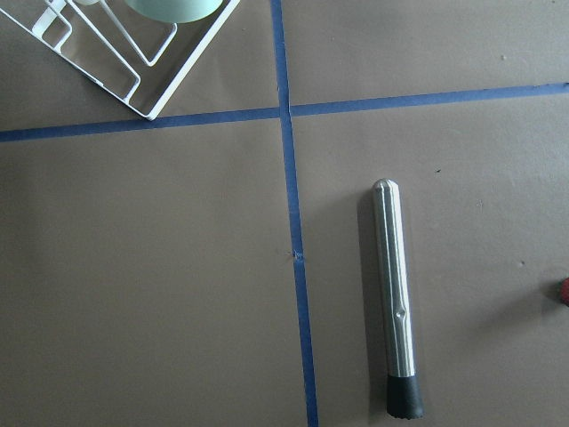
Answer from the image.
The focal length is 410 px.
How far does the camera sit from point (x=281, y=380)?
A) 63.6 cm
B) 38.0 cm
B) 38.0 cm
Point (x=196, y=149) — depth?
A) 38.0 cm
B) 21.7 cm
A) 38.0 cm
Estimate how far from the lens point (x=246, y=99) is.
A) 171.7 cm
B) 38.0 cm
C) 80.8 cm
B) 38.0 cm
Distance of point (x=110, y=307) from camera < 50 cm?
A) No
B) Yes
B) Yes
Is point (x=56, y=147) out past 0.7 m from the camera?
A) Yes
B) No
B) No
